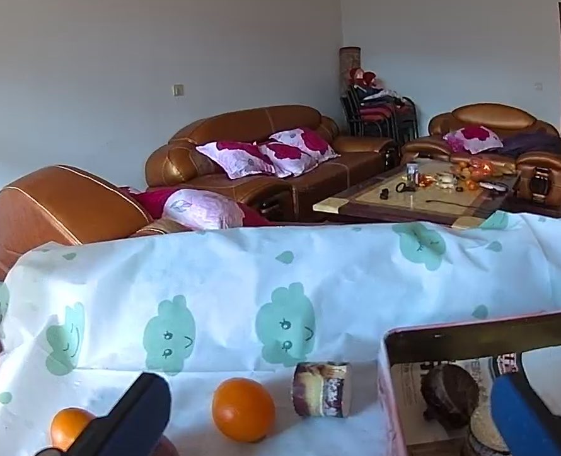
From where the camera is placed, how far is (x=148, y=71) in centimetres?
251.8

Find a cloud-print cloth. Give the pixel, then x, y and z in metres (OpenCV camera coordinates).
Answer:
(278,289), at (-0.002, 0.046, 0.288)

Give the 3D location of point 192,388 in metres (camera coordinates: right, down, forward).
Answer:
(-0.063, 0.107, 0.243)

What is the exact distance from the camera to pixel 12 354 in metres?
0.255

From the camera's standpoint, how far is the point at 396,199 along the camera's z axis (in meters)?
1.702

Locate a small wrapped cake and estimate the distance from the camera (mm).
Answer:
[323, 390], 197 mm

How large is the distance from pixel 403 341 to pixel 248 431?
103mm

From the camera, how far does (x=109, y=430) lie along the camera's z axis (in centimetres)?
7.4

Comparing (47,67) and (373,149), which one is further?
(373,149)

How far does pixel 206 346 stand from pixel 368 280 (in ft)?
0.431

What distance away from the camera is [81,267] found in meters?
0.318

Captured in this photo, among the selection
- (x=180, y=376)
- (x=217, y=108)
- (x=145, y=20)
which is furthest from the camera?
(x=217, y=108)

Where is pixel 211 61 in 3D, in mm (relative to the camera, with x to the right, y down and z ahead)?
(-596, -1376, 2956)

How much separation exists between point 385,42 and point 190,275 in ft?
15.130

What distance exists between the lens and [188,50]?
2752 mm

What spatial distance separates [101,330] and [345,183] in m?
2.650

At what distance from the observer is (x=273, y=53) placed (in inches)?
138.03

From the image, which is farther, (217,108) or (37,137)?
(217,108)

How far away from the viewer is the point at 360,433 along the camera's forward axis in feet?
0.631
